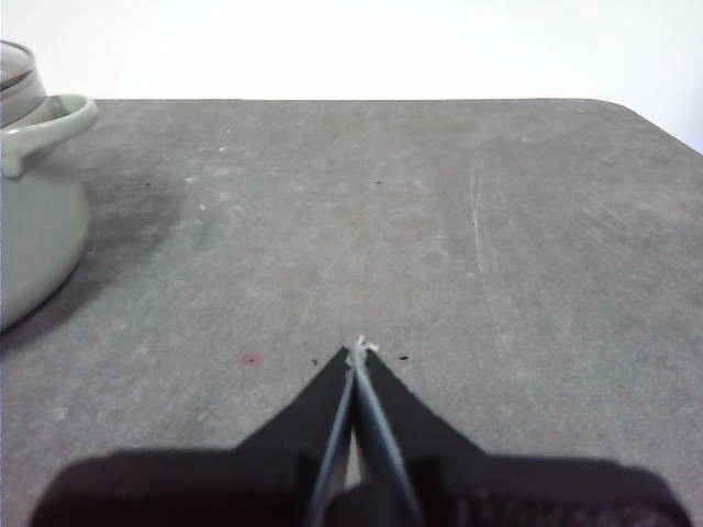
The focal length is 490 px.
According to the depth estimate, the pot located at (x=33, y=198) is 0.282 m from the camera.
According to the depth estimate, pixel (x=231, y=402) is 0.260 m from the camera.
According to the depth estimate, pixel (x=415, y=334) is 0.305 m from the camera.
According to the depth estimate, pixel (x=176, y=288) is 0.341 m from the camera.
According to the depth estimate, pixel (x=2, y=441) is 0.237 m from the camera.
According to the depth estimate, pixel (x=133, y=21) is 0.648 m from the camera.
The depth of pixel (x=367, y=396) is 0.101 m.
